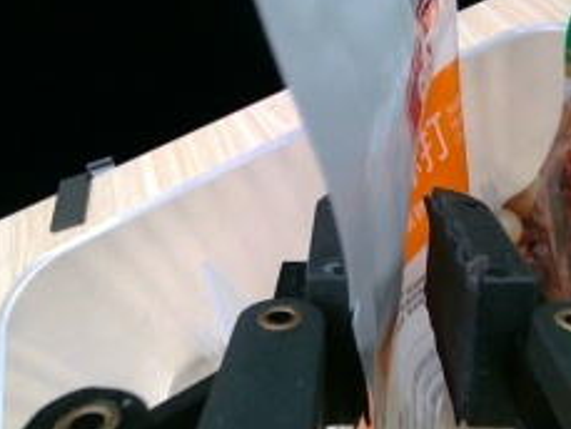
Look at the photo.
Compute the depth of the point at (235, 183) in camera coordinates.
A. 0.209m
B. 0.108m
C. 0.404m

A

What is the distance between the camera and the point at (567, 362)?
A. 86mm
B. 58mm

B

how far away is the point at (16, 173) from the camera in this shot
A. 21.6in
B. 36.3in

B

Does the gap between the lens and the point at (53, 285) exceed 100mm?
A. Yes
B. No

A

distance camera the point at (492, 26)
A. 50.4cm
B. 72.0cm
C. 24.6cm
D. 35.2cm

D

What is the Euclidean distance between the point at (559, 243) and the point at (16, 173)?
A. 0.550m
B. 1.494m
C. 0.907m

C

